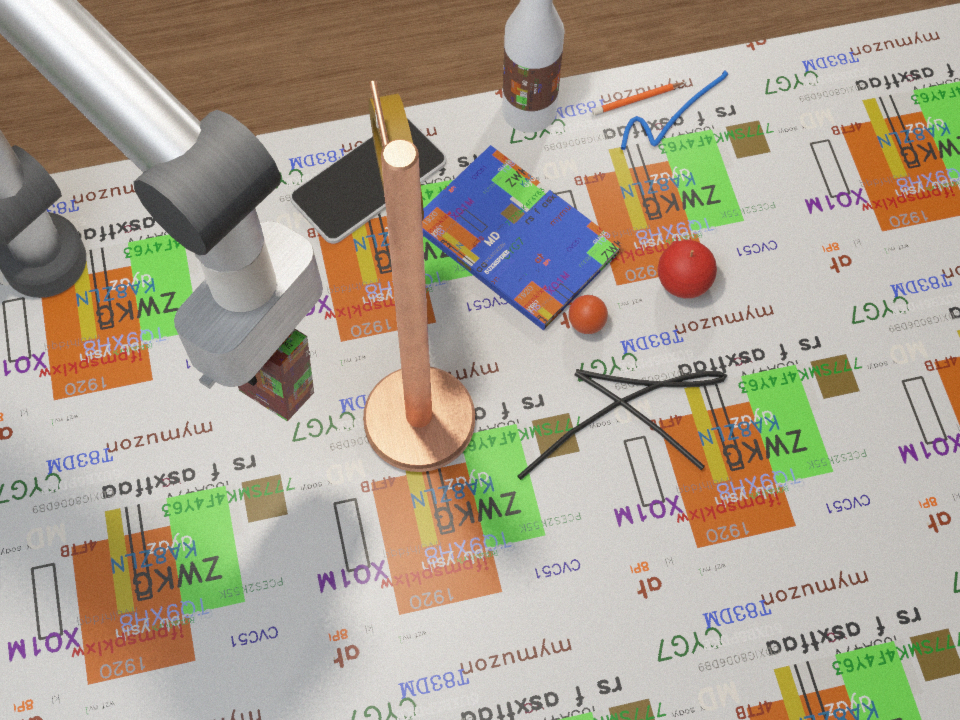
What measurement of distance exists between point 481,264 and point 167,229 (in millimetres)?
570

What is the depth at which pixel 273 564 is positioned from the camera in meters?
1.387

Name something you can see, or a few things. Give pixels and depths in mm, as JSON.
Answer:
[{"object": "book", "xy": [517, 237], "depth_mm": 1523}]

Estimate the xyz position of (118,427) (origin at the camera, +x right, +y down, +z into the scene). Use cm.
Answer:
(-35.5, 6.6, 144.4)

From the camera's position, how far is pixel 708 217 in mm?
1551

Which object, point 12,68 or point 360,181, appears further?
point 12,68

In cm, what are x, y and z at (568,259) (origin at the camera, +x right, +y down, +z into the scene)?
(9.1, -10.3, 151.2)

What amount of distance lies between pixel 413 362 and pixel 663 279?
1.044 feet

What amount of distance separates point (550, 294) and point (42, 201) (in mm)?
504

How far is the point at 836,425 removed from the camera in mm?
1452

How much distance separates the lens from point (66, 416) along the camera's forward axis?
1.449 metres

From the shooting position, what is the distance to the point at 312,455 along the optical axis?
1434 mm

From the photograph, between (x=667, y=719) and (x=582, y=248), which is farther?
(x=582, y=248)

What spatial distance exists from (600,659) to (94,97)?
704mm

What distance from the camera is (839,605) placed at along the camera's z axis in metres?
1.375

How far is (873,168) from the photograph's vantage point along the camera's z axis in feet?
5.179

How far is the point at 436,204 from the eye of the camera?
5.048 ft

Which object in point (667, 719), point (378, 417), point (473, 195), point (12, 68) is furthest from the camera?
point (12, 68)
